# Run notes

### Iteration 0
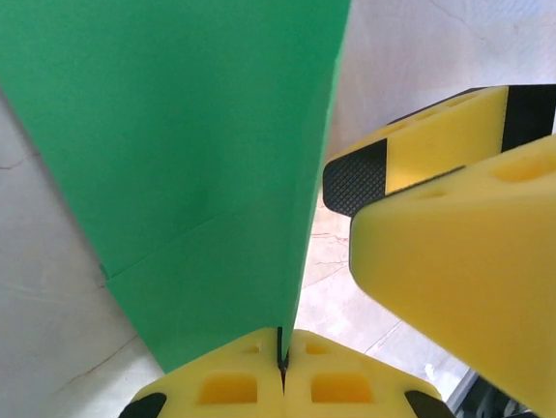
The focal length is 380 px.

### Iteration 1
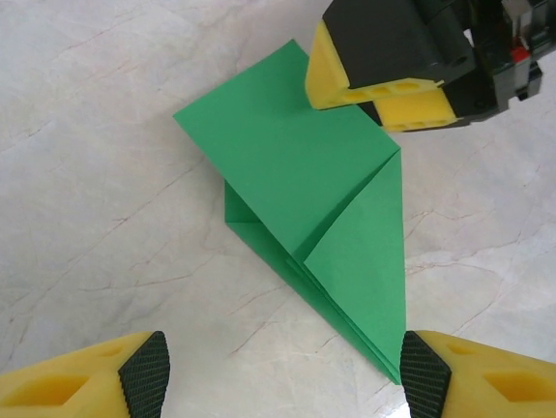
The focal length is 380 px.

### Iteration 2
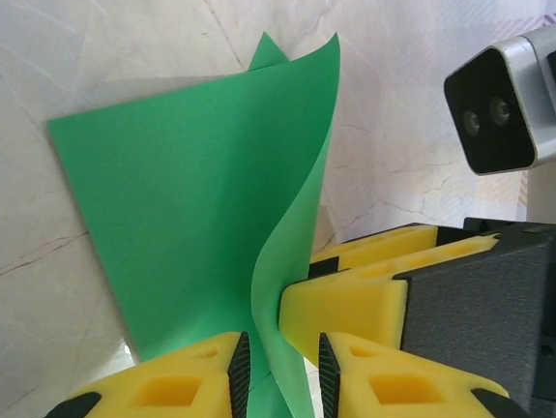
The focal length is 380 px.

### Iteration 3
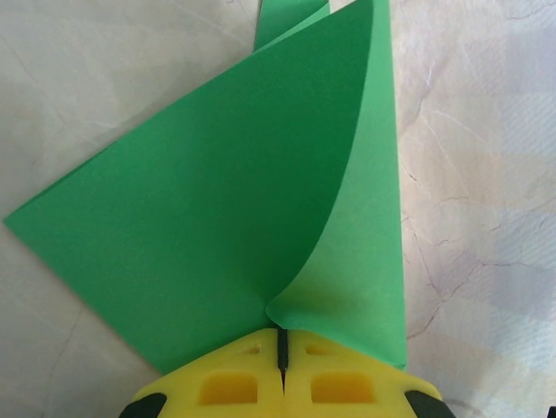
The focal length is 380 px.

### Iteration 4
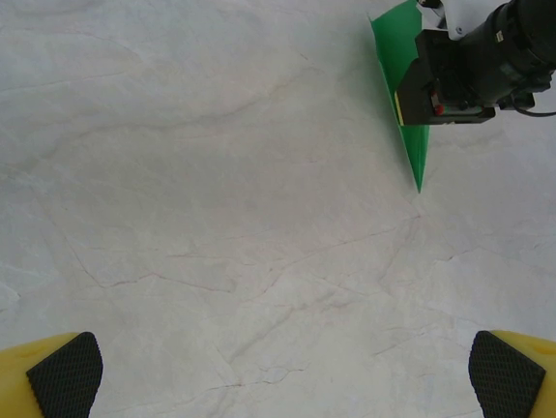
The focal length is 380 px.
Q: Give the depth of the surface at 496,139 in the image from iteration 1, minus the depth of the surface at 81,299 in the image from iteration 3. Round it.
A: 0.22 m
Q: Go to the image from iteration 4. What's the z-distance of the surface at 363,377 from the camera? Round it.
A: 0.32 m
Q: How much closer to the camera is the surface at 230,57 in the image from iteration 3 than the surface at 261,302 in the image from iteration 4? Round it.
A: 0.22 m
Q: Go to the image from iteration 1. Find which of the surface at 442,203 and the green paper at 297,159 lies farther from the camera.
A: the surface at 442,203
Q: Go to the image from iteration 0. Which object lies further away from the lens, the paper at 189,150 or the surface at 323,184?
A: the surface at 323,184
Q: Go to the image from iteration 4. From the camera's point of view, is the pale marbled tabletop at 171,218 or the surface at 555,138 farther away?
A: the surface at 555,138
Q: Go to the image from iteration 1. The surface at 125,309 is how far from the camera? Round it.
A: 0.21 m
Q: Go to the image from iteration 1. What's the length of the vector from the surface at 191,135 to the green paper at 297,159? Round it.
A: 0.06 m
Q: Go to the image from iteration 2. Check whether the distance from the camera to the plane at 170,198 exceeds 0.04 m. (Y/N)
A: Y
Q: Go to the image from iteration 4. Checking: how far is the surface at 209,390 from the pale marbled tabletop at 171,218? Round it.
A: 0.13 m
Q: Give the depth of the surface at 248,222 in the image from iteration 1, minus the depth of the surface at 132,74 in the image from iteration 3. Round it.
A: 0.17 m
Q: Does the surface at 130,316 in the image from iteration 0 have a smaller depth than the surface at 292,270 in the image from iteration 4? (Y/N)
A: Y
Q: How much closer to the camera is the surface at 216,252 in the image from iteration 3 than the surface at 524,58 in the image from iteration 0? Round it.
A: 0.19 m
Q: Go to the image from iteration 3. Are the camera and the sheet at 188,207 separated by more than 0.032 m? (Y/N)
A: Y
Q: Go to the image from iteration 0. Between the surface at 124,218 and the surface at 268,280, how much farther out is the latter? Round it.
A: 0.02 m
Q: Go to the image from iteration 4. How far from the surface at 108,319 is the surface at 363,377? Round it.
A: 0.21 m
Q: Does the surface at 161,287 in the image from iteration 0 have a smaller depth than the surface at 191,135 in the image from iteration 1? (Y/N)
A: Y
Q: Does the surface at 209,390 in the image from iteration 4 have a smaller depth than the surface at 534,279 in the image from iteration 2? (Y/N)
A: N
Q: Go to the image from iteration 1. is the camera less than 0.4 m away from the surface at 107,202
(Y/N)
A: Y
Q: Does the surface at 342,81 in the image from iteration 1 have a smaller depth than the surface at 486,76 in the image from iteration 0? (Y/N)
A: Y
